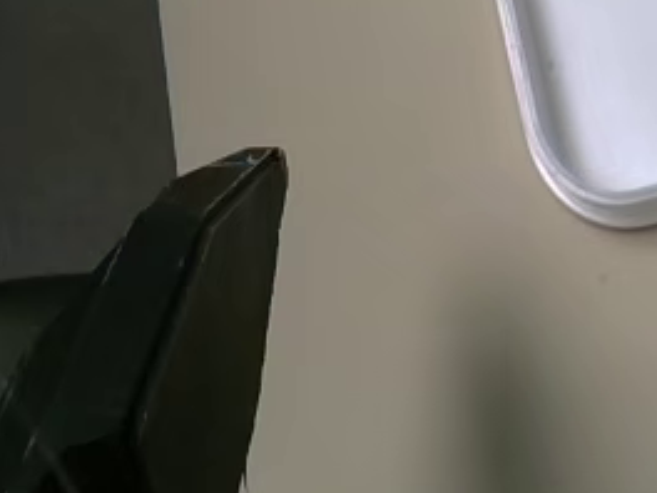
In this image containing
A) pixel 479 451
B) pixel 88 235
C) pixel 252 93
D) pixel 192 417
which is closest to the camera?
pixel 192 417

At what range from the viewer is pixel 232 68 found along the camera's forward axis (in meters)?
0.20

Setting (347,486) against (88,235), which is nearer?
(347,486)

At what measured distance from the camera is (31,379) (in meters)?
0.09

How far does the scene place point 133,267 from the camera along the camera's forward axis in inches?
3.84

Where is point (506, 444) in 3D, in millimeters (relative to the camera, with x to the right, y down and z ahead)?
(31, 34, 170)

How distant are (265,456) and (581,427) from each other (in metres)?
0.06

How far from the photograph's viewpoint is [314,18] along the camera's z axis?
192mm

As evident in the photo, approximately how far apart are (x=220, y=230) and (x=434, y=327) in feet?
0.26

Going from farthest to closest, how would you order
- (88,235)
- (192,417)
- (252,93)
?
(88,235)
(252,93)
(192,417)

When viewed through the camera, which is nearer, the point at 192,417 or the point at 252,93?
the point at 192,417

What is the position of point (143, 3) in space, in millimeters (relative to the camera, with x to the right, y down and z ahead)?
(-209, -277, 1139)

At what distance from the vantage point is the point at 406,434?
0.18 m

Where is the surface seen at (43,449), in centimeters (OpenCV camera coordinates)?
(-2.1, 1.5, 8.1)

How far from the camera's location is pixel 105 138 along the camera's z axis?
1120 millimetres

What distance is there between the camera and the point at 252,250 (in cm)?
11.4

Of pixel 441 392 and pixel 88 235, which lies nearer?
pixel 441 392

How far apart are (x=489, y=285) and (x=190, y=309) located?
0.295 ft

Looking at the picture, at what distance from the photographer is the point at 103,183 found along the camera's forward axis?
1.11m

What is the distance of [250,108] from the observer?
19.3cm

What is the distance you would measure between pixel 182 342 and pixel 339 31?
11.1 centimetres

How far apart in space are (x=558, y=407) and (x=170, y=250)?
0.09m
